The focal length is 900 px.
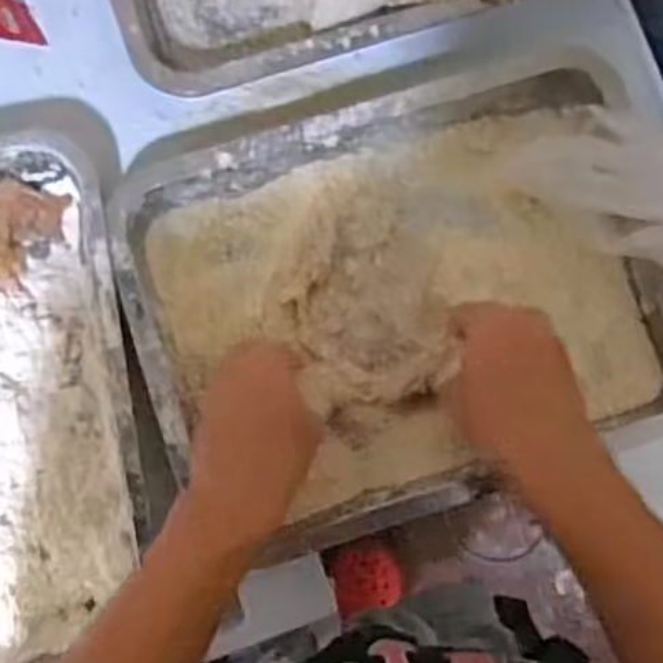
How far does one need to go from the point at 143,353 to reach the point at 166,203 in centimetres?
10.4

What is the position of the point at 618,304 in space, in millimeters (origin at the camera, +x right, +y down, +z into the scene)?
(194, -18, 611)

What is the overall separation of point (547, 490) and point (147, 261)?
29.5cm

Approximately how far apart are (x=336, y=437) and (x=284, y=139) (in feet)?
0.65

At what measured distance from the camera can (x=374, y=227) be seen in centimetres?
60.9

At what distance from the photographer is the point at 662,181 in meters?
0.55

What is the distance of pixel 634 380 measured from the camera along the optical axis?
606 millimetres

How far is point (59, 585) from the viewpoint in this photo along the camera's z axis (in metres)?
0.58

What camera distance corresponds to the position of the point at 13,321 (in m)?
0.59

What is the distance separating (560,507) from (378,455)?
0.15 meters

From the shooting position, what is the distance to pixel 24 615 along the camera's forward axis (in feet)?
1.87

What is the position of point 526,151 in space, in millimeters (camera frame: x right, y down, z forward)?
(132, -122, 615)

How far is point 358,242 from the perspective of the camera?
0.59m

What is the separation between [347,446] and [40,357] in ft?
0.69

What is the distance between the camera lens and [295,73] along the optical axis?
61.9 cm

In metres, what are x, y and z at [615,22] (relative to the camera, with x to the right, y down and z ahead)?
(0.197, -0.214, 0.630)

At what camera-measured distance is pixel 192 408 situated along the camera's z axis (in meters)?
0.57

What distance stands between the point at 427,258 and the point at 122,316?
8.10 inches
